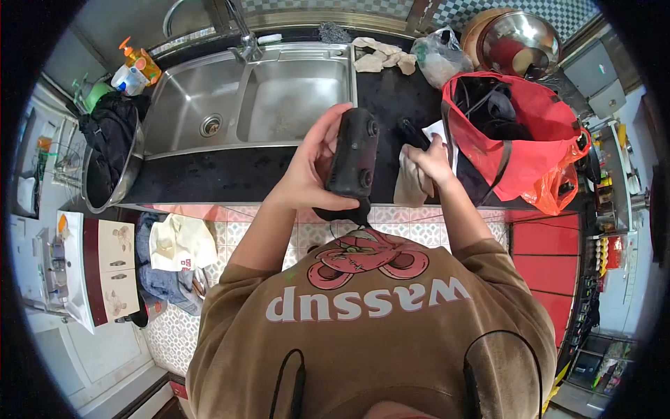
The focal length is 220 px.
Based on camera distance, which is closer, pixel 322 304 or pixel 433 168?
pixel 322 304

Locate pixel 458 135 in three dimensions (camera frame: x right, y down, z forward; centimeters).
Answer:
(32.2, -21.0, 48.4)

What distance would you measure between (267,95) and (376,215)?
0.99 meters

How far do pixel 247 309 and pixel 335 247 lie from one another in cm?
15.9

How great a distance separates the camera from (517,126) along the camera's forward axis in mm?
409

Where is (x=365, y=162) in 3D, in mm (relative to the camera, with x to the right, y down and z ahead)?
(30, -57, 236)

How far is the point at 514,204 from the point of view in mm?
1452

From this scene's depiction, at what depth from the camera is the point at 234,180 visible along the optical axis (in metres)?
0.50

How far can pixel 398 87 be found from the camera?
21.99 inches

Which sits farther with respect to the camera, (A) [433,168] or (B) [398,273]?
(A) [433,168]

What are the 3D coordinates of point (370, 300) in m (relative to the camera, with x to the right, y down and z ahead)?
(0.032, 0.087, 0.200)

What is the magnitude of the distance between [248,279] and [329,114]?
25.3cm

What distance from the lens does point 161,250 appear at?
0.83 meters

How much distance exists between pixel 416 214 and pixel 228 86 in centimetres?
134.7

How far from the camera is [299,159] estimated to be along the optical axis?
254 mm

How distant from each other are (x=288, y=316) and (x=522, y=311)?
0.871ft

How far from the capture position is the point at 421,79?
553mm

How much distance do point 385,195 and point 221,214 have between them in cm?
120.4

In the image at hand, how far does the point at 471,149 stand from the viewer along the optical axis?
18.91 inches

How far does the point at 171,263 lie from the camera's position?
2.927ft
